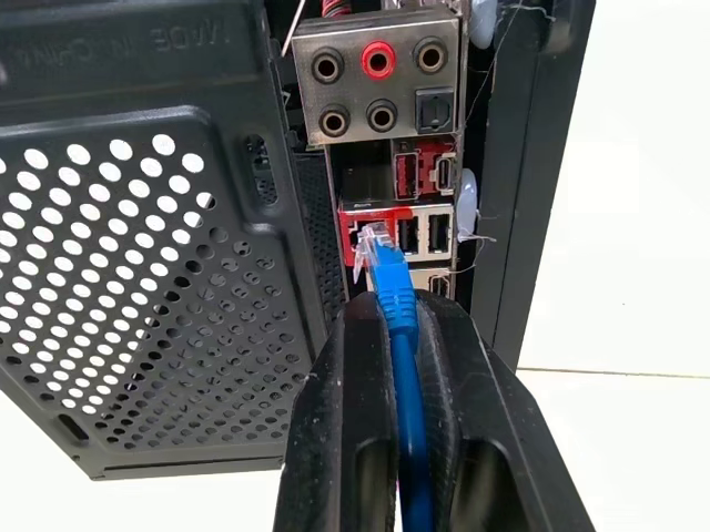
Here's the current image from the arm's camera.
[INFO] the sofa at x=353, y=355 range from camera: No sofa in this image.
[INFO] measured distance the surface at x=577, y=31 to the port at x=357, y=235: 71 mm.
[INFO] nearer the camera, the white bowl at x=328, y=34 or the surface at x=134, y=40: Not in the image.
